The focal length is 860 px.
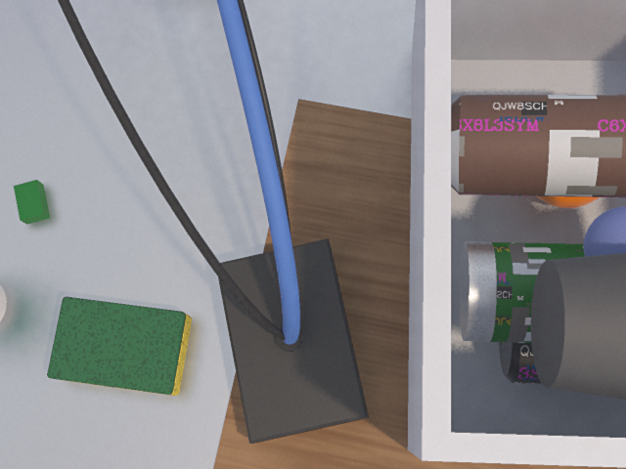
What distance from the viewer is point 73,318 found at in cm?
60.6

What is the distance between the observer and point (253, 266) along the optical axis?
0.59 m

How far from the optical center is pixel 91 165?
65.8cm

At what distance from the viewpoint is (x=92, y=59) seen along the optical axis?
18.98 inches

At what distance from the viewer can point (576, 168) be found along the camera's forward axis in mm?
502

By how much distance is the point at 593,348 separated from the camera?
0.38 m

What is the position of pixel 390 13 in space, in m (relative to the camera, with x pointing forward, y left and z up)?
(0.667, -0.060, 0.172)

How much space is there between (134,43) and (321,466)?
352mm

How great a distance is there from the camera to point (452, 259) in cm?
61.5

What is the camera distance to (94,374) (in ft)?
1.96

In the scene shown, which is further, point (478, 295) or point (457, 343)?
point (457, 343)

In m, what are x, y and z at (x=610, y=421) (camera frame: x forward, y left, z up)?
(0.582, -0.203, -0.127)

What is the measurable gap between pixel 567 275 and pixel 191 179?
33.4 centimetres

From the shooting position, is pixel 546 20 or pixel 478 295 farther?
pixel 546 20

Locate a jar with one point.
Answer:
[561,145]

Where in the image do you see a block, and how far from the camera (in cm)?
(31, 201), 64.1 cm

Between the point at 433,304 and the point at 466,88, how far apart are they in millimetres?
294

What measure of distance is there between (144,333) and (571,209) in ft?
1.04

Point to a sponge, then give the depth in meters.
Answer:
(119,346), 0.599 meters
